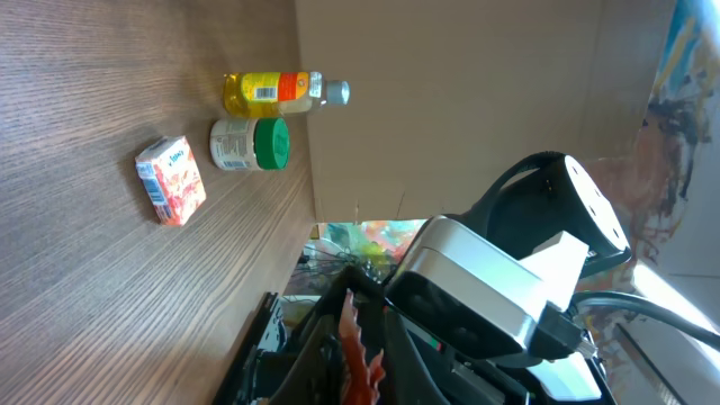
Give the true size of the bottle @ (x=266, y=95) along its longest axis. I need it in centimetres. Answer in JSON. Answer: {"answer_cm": 16.5}
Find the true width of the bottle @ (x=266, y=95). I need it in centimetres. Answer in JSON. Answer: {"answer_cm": 5.3}
